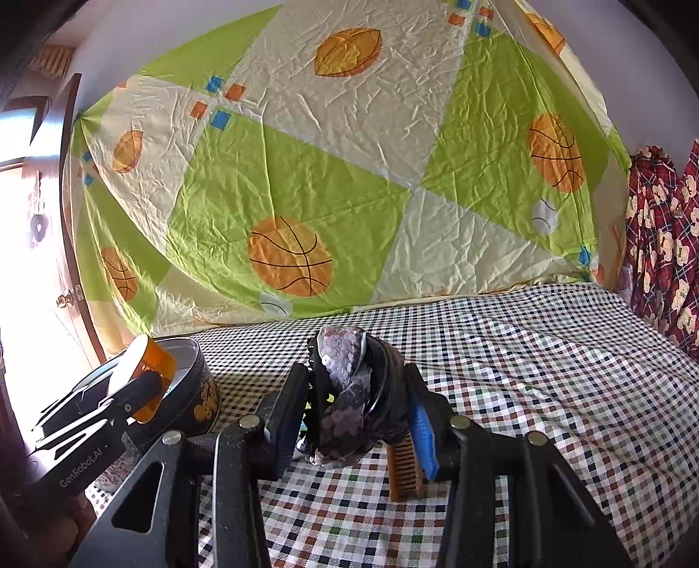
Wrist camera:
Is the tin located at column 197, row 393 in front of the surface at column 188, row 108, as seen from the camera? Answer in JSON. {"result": true}
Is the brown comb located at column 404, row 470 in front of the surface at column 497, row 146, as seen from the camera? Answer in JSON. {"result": true}
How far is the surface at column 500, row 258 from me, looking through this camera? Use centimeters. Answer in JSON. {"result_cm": 42.7}
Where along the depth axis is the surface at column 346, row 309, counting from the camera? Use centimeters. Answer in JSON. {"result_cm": 51.0}
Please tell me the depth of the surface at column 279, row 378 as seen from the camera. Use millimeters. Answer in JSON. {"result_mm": 339}
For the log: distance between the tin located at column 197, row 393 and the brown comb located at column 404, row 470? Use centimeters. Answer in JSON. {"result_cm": 22.0}
